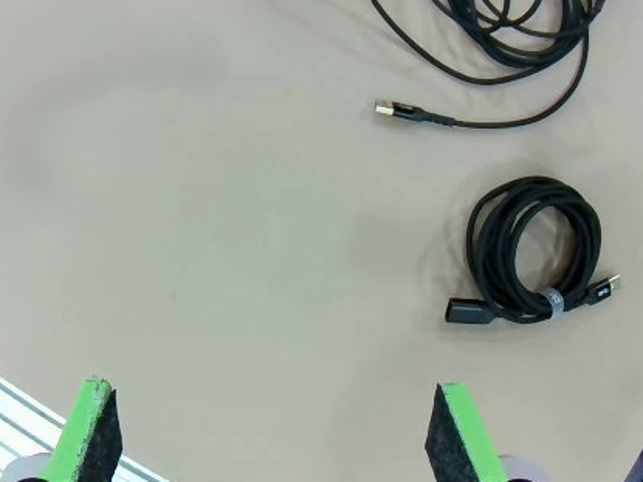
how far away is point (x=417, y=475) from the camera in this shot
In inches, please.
about 15.2 in

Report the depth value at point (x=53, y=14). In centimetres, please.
about 37.3 cm

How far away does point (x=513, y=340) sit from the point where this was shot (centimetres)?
about 39.6 cm

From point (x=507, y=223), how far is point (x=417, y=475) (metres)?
about 0.192 m

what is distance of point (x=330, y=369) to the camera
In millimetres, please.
about 383 mm

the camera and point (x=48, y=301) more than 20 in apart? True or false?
false

